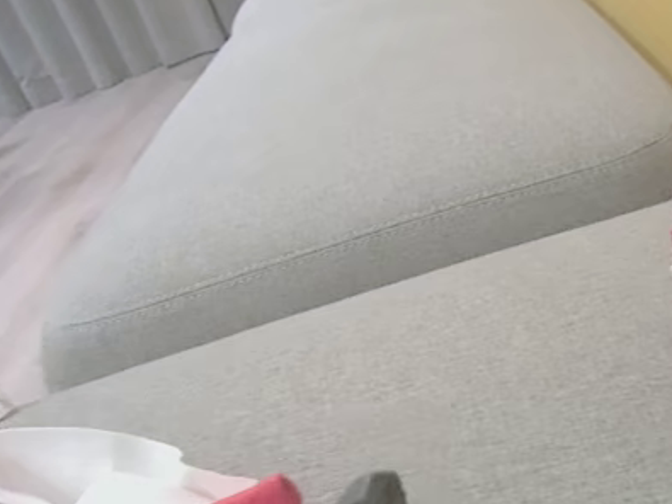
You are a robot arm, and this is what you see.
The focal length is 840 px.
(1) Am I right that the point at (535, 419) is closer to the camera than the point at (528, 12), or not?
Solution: Yes
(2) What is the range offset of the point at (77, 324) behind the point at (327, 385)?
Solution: 13.4 in
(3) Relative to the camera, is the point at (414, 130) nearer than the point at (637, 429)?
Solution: No
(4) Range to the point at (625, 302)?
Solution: 13.5 in
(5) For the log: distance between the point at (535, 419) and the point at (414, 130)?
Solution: 18.2 in
